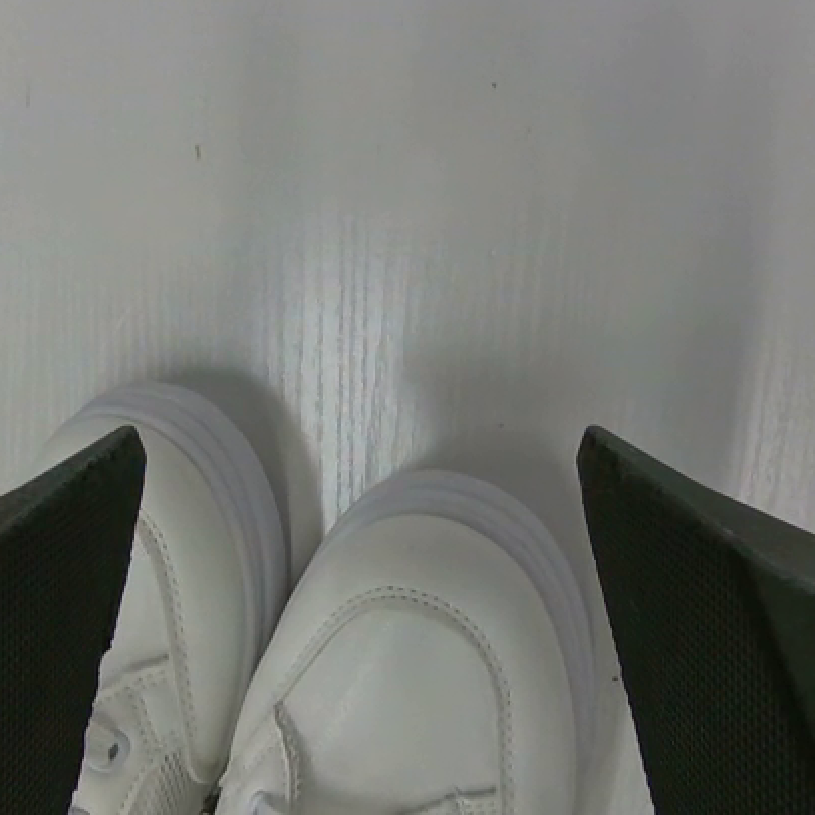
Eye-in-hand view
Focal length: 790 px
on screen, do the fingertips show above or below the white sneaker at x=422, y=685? Above
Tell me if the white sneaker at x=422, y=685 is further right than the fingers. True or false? True
